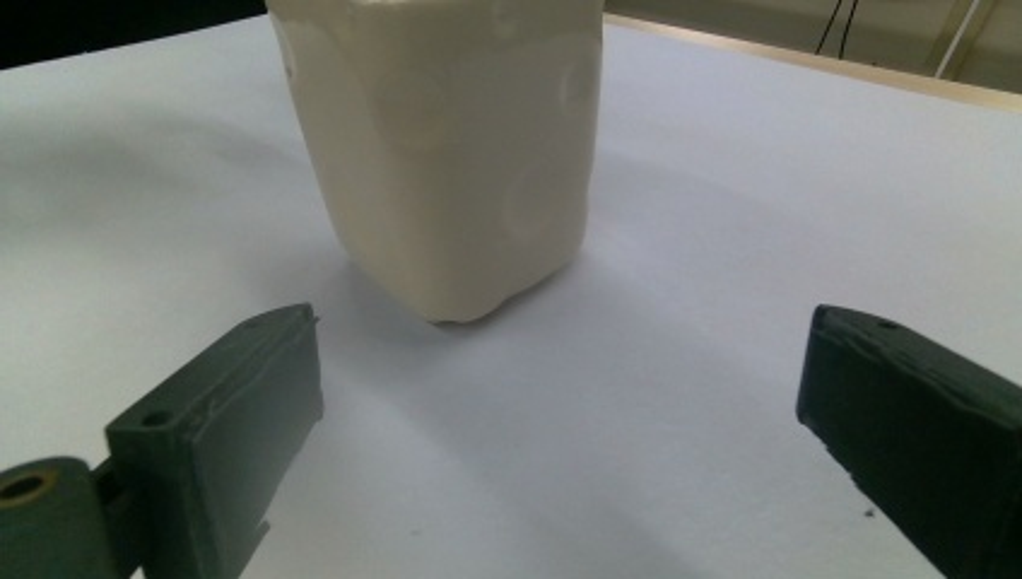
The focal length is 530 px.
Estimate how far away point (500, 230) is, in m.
0.16
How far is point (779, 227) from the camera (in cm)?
22.8
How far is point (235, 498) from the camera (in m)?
0.07
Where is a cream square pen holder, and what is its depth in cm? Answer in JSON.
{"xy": [451, 133], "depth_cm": 13.3}
